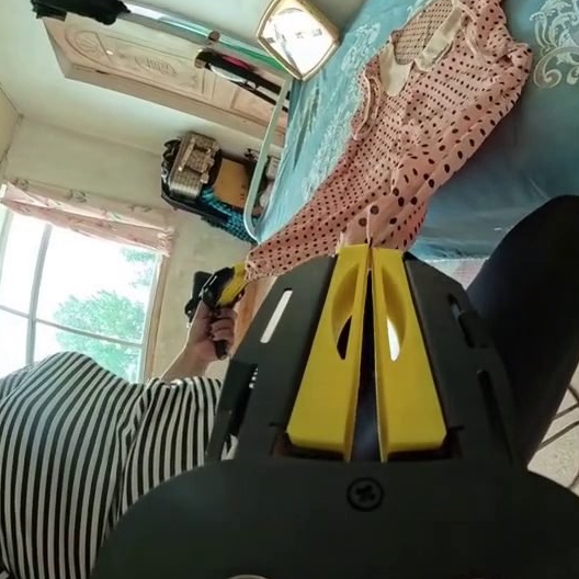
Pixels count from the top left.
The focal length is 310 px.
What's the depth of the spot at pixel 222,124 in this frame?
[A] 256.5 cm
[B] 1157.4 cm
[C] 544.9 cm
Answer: [A] 256.5 cm
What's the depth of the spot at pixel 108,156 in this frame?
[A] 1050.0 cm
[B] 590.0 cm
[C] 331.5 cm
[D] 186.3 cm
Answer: [C] 331.5 cm
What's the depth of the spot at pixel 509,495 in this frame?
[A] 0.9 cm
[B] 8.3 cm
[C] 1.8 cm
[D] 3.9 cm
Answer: [D] 3.9 cm
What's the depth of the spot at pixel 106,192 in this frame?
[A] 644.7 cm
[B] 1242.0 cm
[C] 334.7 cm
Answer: [C] 334.7 cm
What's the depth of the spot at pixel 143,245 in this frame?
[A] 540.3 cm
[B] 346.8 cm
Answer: [B] 346.8 cm
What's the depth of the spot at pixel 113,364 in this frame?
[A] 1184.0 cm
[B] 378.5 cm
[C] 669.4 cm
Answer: [B] 378.5 cm
